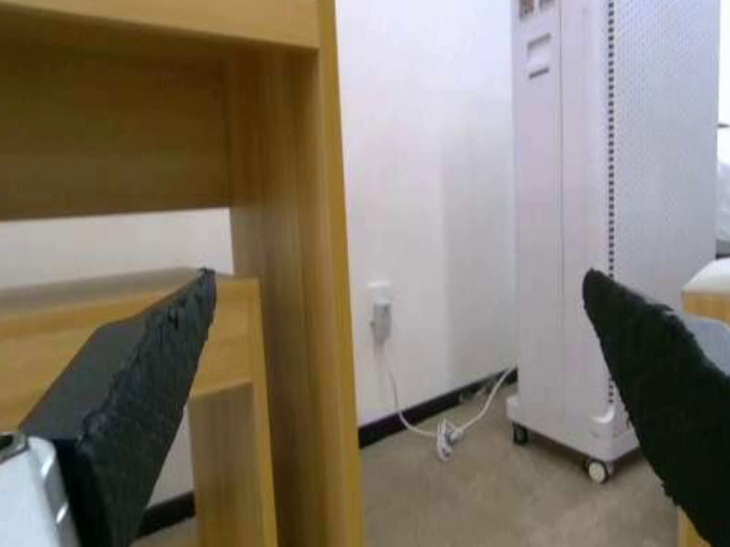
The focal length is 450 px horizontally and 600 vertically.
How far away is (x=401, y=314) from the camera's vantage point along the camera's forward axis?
60.09 inches

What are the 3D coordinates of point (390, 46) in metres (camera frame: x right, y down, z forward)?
(0.084, -0.564, 1.508)

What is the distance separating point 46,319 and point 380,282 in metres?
1.145

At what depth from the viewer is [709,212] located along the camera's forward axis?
1.343 meters

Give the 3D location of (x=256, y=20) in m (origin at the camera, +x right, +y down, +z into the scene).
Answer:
(-0.117, -0.204, 0.490)

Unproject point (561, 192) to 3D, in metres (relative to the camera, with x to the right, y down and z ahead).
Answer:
(0.506, -0.156, 1.163)

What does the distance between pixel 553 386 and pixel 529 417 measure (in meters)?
0.112

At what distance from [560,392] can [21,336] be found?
1.161 metres

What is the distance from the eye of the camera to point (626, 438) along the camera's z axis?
111.9 centimetres

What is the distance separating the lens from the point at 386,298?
1467mm

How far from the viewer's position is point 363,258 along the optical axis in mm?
1450

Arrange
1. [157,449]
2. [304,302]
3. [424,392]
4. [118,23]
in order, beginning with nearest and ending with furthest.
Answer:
1. [157,449]
2. [118,23]
3. [304,302]
4. [424,392]

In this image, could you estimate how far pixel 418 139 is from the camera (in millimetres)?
1580

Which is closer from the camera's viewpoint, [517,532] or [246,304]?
[246,304]

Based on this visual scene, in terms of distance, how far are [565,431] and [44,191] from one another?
3.867 feet

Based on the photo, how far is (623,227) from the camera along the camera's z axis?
3.689 ft

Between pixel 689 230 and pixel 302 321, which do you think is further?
pixel 689 230

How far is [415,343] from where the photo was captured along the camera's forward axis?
1563 millimetres

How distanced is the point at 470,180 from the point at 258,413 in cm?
134.5

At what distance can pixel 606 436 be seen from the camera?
1.083 m

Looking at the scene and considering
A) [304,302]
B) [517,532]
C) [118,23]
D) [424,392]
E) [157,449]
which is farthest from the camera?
[424,392]

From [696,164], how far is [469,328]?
0.797 m

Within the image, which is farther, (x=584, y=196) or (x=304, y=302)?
(x=584, y=196)
